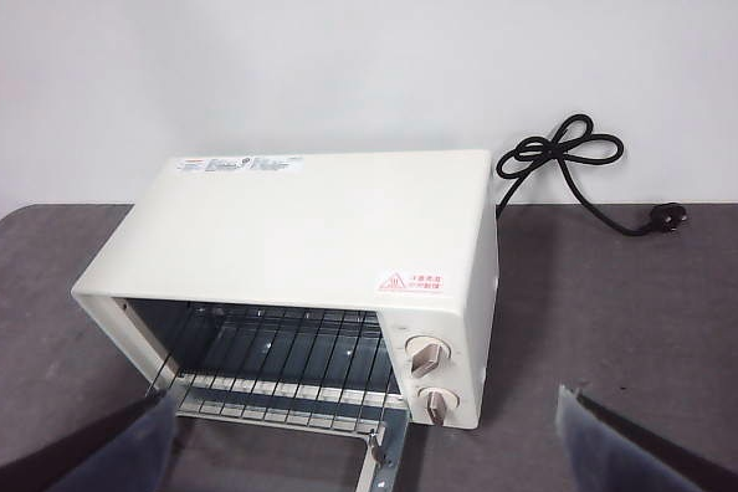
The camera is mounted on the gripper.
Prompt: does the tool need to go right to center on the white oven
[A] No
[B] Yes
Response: [A] No

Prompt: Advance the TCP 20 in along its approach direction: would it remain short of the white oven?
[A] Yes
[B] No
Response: [B] No

